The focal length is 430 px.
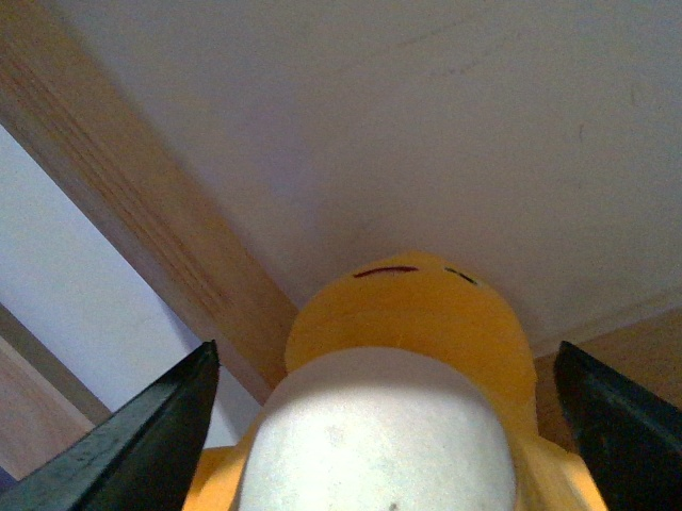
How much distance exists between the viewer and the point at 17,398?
0.38 meters

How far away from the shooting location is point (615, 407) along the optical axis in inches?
3.15

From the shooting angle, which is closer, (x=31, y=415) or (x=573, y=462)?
(x=573, y=462)

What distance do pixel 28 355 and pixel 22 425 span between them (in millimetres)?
62

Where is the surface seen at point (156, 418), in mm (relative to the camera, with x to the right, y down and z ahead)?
(-33, 28, 75)

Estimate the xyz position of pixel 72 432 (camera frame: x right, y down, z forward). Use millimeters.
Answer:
(-252, 162, 394)

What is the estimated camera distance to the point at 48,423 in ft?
1.26

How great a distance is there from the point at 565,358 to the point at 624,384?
13 mm

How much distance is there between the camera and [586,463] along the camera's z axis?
8.5 cm

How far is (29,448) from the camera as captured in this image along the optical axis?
37.1 cm

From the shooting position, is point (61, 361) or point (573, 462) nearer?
point (573, 462)

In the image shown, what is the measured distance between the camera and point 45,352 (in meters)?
0.40

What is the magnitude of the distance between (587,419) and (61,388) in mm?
456

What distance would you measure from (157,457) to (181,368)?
19 millimetres

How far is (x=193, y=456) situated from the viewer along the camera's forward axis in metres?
0.09

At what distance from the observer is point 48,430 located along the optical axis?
383 millimetres

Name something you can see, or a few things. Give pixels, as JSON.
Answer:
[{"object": "plush animal", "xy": [410, 319]}]
